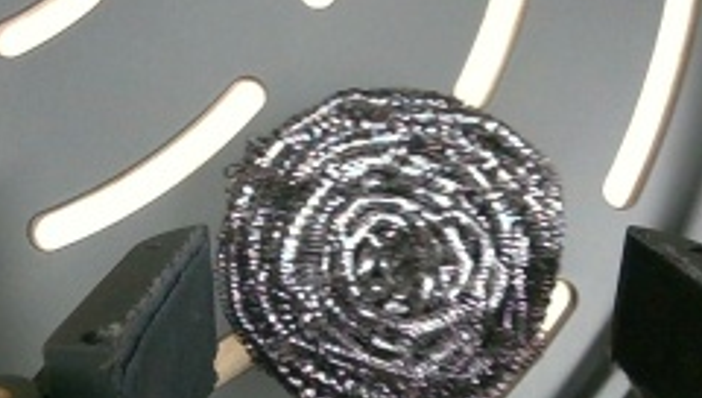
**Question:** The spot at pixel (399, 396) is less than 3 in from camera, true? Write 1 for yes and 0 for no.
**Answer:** 0

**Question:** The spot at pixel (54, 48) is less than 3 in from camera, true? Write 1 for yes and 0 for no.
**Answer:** 0

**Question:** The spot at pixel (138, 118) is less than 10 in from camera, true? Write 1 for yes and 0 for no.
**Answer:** 1

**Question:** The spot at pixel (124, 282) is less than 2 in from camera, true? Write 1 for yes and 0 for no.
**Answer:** 0

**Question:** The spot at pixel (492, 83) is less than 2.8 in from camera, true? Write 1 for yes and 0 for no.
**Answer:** 0

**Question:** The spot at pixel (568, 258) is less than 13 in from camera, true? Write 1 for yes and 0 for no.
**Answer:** 1

